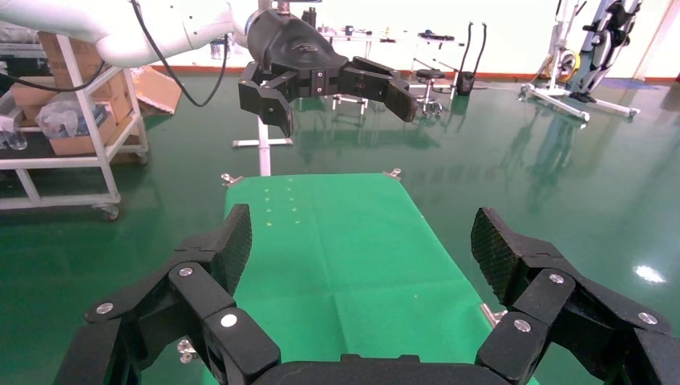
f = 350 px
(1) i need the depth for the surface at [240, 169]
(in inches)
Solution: 99.9 in
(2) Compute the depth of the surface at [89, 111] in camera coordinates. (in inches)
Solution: 65.6 in
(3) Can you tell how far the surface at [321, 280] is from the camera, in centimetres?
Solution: 83.8 cm
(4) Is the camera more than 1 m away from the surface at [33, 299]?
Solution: yes
